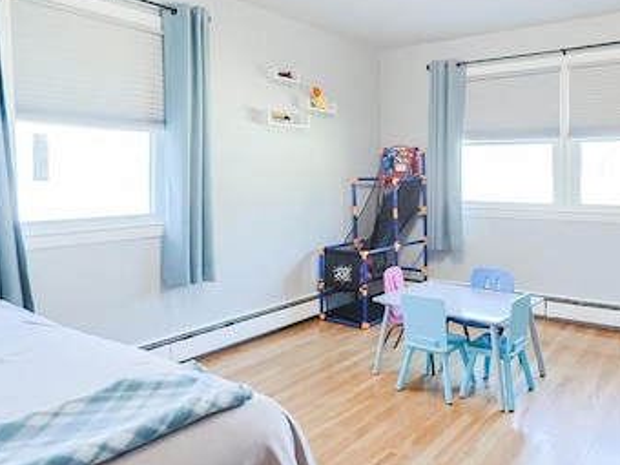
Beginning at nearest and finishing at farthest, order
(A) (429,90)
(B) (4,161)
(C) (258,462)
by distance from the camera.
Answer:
(C) (258,462) → (B) (4,161) → (A) (429,90)

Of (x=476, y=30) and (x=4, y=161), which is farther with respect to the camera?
(x=476, y=30)

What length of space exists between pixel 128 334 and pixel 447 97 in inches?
122

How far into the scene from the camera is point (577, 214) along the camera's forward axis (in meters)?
3.78

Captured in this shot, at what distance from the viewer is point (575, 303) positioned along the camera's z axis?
385 centimetres

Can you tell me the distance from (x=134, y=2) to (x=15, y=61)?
0.76 meters

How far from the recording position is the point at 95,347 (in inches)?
67.4

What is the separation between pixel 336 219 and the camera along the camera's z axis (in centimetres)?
466

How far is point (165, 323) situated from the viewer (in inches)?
138

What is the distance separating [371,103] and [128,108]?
2393 mm

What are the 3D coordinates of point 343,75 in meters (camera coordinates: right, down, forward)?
(0.33, -1.45, 4.55)

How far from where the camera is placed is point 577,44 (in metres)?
3.61

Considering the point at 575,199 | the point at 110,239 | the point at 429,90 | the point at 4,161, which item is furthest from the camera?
the point at 429,90

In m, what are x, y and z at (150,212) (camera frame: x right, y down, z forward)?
(-0.98, -0.15, 3.48)

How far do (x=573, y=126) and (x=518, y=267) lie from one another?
4.17 ft

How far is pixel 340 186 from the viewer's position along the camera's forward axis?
4637 mm

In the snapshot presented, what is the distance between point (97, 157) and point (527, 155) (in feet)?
10.6

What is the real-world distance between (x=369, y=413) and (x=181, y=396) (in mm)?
1674

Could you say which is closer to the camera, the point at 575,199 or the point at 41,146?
the point at 41,146

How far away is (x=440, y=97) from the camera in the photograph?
4353 millimetres

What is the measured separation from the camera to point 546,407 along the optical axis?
8.53 ft

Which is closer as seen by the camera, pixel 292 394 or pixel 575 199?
pixel 292 394

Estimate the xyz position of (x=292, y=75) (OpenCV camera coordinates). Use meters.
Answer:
(-0.11, -1.25, 3.99)
